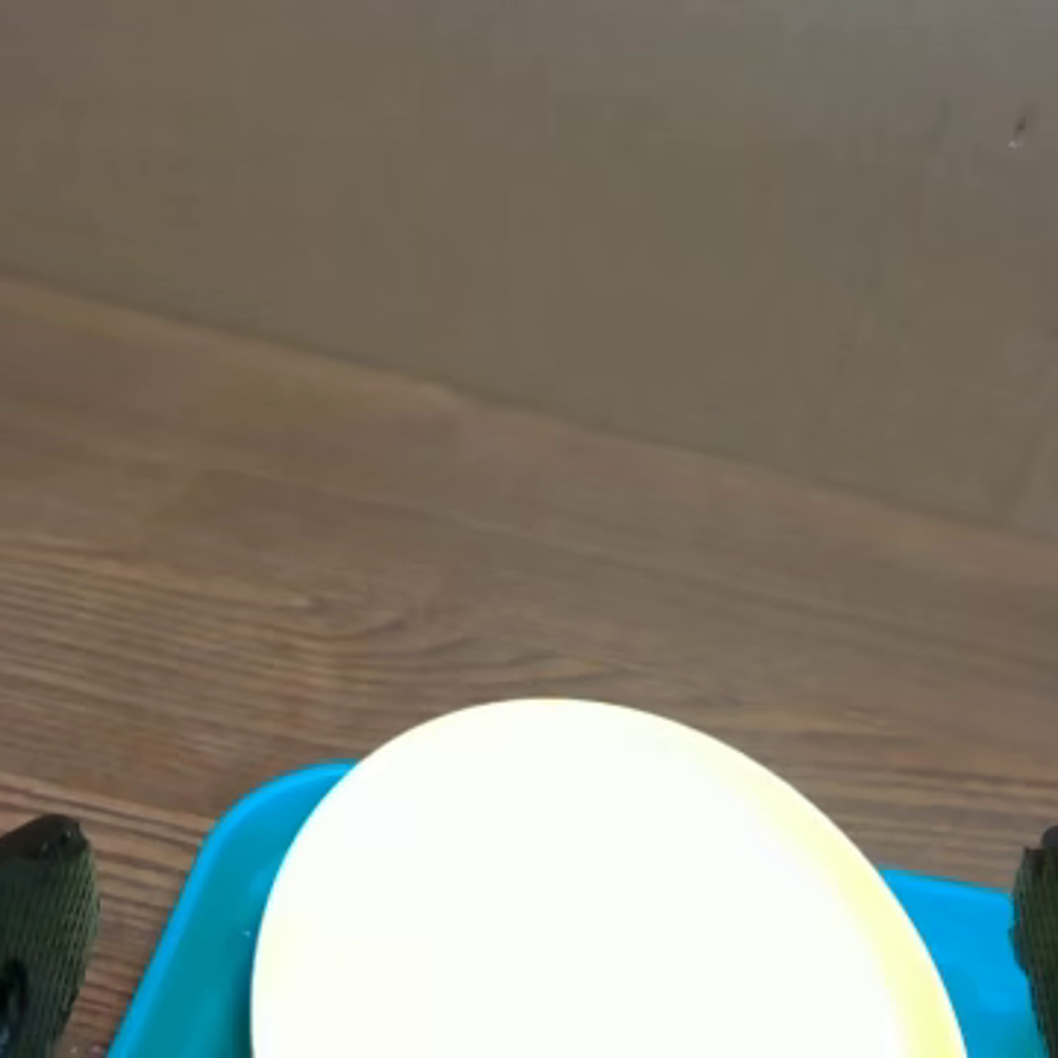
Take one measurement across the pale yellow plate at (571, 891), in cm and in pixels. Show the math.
Real size ≈ 17.6 cm
Edge pixels: (277, 878), (877, 878)
Apparent size = 877 − 277 = 600 px
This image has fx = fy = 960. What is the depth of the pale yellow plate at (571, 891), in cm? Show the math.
Depth = focal length × real size / apparent size = 960 × 17.6 / 600 = 28.2 cm
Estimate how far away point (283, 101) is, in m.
0.549
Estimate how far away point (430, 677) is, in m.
0.373
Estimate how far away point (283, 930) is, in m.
0.236
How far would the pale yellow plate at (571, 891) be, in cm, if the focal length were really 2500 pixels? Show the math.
Depth = focal length × real size / apparent size = 2500 × 17.6 / 600 = 73.3 cm
